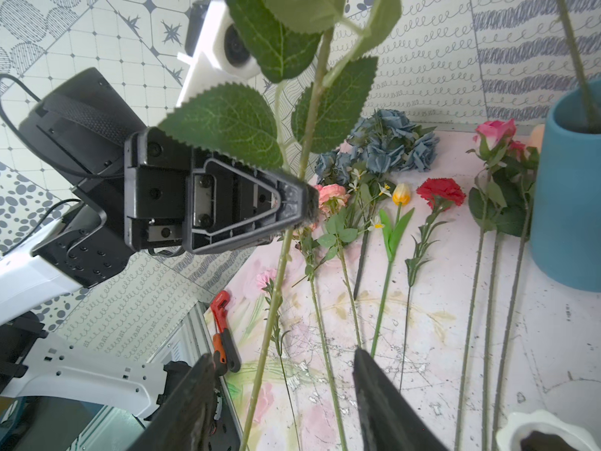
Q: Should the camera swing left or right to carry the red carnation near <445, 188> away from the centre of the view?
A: Left.
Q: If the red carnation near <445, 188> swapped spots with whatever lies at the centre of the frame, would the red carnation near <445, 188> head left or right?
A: Left.
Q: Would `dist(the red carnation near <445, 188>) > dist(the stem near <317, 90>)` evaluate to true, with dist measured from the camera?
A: Yes.
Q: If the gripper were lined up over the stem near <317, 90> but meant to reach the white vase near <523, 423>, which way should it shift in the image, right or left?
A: Right.
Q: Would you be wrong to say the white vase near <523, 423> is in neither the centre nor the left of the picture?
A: No.
